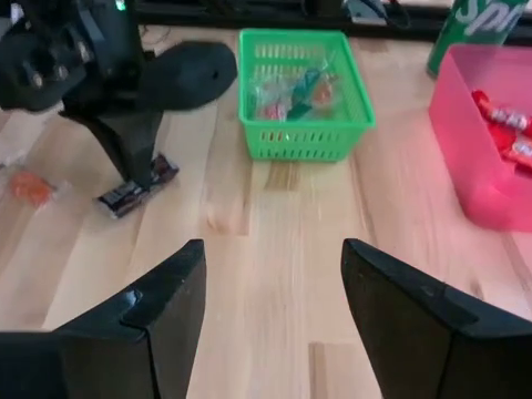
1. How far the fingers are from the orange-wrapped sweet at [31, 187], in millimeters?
Approx. 280 millimeters.
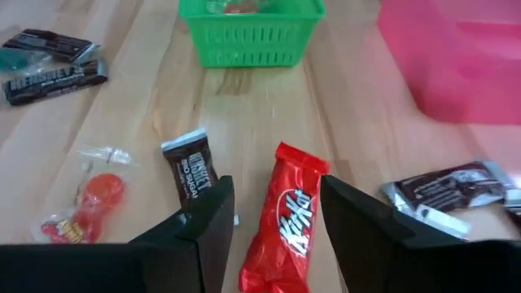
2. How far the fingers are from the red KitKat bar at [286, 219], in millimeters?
Approx. 42 millimeters.
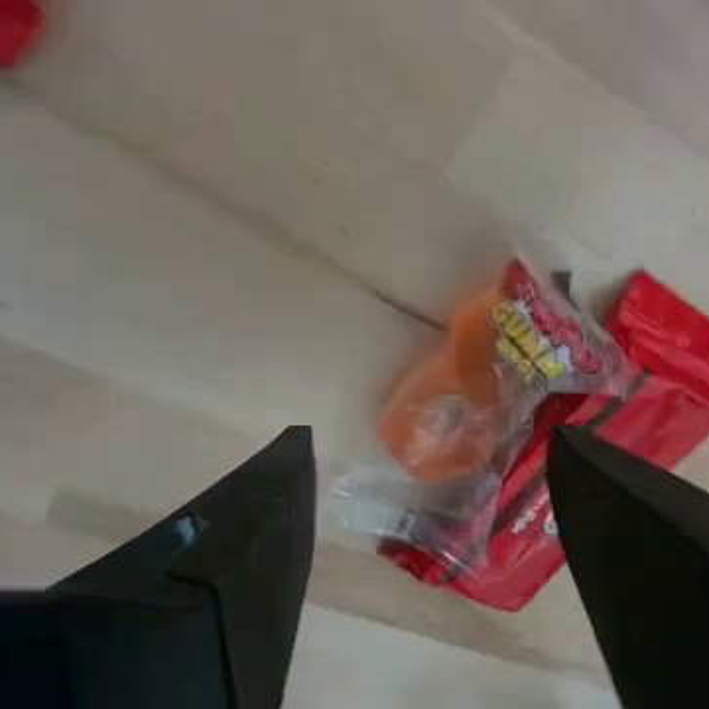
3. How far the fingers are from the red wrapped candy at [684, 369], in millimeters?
Approx. 51 millimeters.
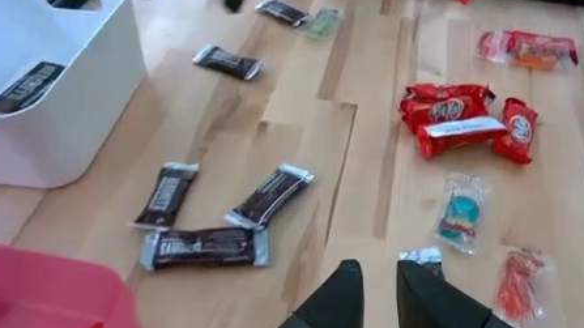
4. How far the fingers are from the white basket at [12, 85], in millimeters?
Approx. 448 millimeters.
